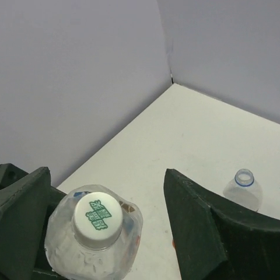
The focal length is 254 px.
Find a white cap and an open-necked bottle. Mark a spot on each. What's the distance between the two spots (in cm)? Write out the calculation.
White cap: at (98, 216), depth ≈ 15.3 cm
Open-necked bottle: at (244, 189), depth ≈ 44.5 cm
Offset in the image plane ≈ 24.8 cm
Depth offset = 44.5 − 15.3 = 29.2 cm
Total distance = √(offset in the image plane² + depth offset²) = √(24.8² + 29.2²) = 38.3 cm
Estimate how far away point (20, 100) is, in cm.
63.9
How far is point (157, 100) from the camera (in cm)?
96.0
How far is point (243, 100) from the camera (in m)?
0.790
